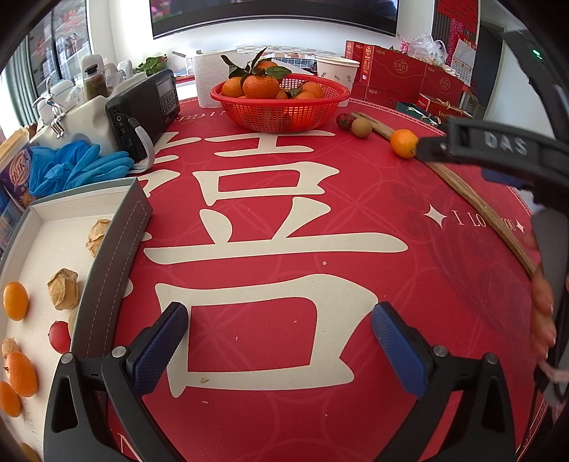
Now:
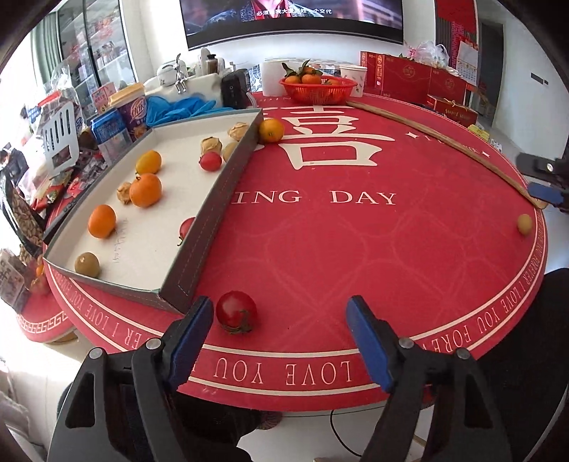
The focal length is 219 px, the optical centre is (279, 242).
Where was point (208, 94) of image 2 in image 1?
[91, 133]
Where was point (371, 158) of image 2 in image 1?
[345, 352]
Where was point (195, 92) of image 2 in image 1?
[75, 133]
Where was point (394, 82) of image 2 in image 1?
[383, 77]
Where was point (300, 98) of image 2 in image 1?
[239, 122]
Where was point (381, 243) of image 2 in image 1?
out of view
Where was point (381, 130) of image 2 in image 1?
[382, 210]
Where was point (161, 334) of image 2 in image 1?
out of view
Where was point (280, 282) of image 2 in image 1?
out of view
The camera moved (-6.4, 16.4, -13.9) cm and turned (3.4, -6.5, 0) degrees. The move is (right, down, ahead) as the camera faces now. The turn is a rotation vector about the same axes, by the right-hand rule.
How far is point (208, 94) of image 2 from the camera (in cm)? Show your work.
Same point in image 1: (91, 133)
Lens distortion: too large to triangulate
Estimated depth ≈ 32.7 cm
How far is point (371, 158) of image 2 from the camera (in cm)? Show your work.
Same point in image 1: (345, 352)
Lens distortion: too large to triangulate
Estimated depth ≈ 23.1 cm
